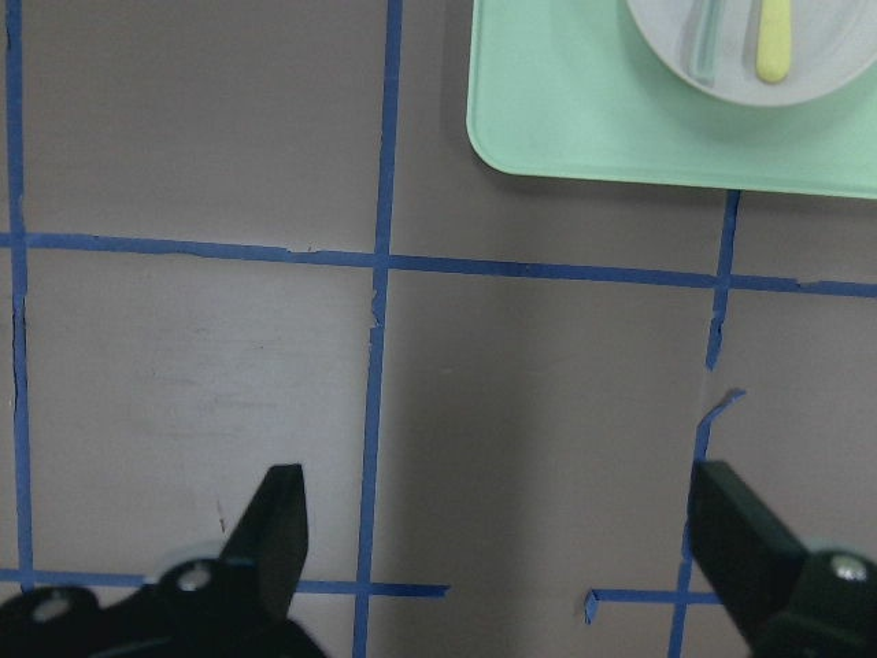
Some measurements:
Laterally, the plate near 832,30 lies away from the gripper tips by 0.235 m right.
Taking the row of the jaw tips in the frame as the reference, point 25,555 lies below it.
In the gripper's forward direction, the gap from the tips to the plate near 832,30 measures 0.311 m.
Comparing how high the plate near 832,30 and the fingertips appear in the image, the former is higher.
